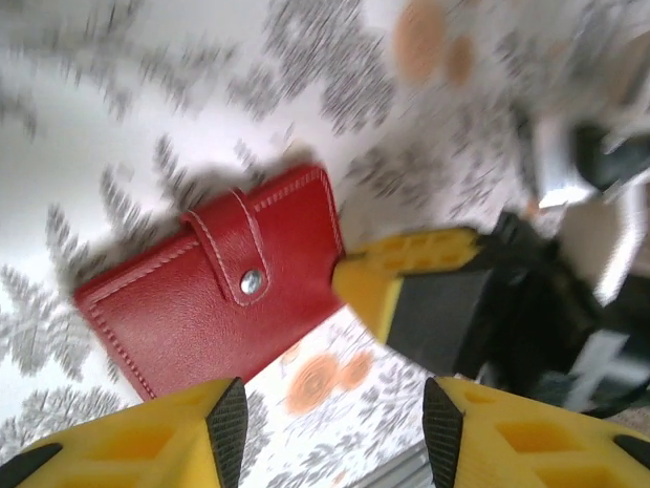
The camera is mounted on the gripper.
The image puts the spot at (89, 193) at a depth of twelve centimetres.
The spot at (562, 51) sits thirty-three centimetres from the camera.
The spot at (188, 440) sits six centimetres from the camera.
